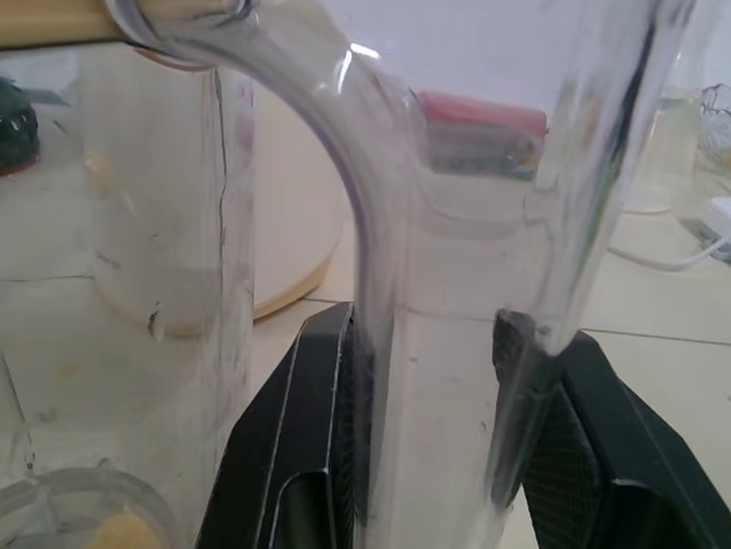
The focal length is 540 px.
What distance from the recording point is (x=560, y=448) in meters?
0.067

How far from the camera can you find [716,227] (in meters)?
0.385

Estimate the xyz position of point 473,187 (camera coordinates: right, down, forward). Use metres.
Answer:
(0.013, -0.010, 0.063)

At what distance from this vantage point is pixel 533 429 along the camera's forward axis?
0.239 feet

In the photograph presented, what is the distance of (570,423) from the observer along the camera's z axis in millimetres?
65

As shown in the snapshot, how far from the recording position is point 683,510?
57 mm

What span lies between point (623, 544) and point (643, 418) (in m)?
0.015

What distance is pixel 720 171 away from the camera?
1.684 ft

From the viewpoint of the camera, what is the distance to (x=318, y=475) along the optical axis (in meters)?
0.059

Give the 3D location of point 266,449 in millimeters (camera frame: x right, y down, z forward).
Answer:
(-11, 20, 60)

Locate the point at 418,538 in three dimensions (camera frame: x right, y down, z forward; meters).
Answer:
(0.008, 0.039, 0.078)

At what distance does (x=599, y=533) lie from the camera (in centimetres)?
6.1

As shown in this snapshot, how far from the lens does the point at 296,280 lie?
23.6cm
